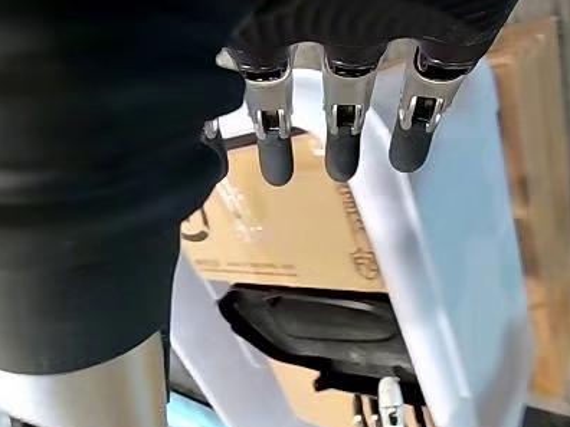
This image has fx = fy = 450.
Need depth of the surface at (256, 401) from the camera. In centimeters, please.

approx. 63.6 centimeters

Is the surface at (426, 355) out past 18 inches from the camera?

no

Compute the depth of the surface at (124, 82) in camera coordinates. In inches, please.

approx. 2.1 inches

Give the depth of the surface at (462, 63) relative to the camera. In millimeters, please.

approx. 114 millimeters

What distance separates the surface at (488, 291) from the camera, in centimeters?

approx. 37.9 centimeters

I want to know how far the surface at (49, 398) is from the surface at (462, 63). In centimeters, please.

approx. 11.4 centimeters

